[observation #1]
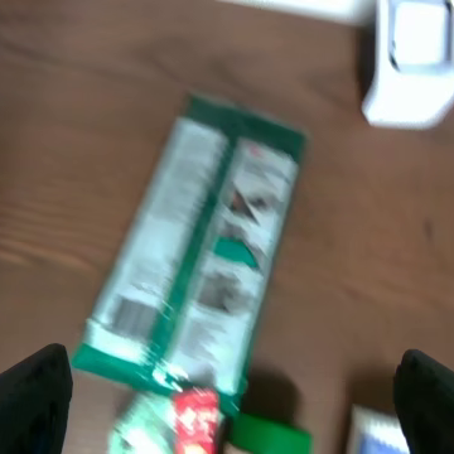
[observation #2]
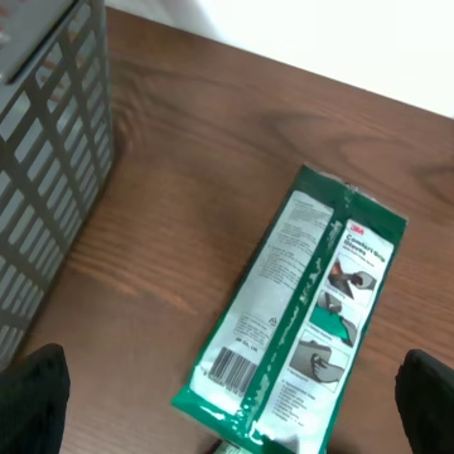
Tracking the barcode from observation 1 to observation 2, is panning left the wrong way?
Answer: yes
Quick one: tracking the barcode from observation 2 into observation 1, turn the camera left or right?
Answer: left
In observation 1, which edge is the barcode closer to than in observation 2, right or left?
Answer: left
